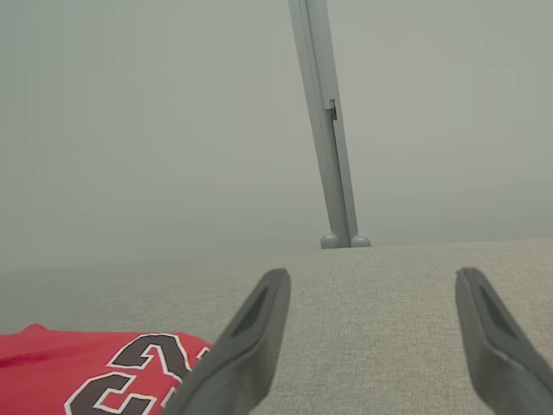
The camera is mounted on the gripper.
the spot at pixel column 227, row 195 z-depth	0.87 meters
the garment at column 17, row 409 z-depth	0.27 meters
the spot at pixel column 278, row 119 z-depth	0.77 meters
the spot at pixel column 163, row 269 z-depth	0.55 meters
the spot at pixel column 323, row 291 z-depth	0.40 meters
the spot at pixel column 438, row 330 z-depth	0.31 meters
